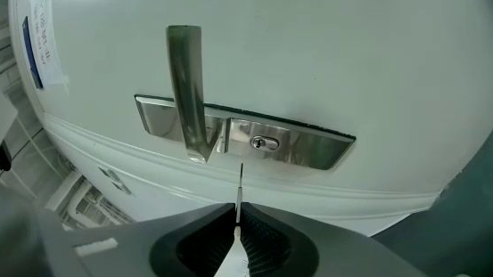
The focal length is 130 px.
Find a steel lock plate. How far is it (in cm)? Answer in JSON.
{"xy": [320, 150], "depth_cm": 16.7}
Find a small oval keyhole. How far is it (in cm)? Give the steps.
Pixel: (264, 144)
Edges: (250, 141), (279, 145)
Size in pixels = √((279 − 250)² + (145 − 141)²) = 29 px
Physical size ≈ 3.9 cm
Depth = focal length × physical size ÷ size in pixels = 130 × 3.9 ÷ 29 = 17.5 cm
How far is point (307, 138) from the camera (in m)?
0.161
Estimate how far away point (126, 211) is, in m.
1.040
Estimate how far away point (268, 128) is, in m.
0.163
